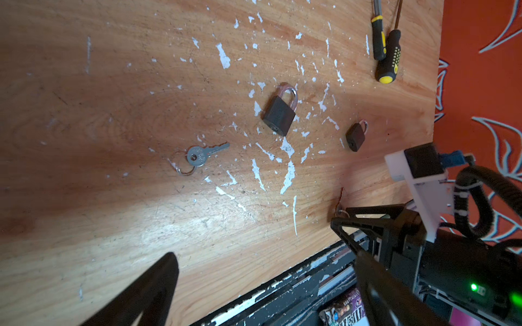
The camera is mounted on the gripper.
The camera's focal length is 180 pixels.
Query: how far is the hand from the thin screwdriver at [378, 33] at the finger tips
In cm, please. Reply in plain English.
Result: Straight-line range from the fingertips to the thin screwdriver at [378, 33]: 36.2 cm.
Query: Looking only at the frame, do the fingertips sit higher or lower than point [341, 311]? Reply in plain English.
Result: The fingertips are higher in the frame.
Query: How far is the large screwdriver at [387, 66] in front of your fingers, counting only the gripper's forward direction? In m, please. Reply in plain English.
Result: Looking down the gripper's axis, the fingertips are behind the large screwdriver at [387, 66] by 0.268 m.
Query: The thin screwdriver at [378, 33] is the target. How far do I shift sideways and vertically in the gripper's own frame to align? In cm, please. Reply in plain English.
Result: The sideways and vertical offset from the gripper's axis to the thin screwdriver at [378, 33] is 18.7 cm to the right and 12.2 cm up.
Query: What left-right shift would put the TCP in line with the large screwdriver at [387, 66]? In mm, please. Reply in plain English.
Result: The arm's lateral step to align the jaws with the large screwdriver at [387, 66] is 204 mm to the right.
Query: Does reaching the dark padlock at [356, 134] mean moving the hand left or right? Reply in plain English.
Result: To center on the dark padlock at [356, 134], the arm must translate right.
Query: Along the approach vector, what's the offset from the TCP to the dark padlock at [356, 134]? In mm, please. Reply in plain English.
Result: To be level with the dark padlock at [356, 134], the gripper must still advance 203 mm.
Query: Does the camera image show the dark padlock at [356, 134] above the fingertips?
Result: Yes.
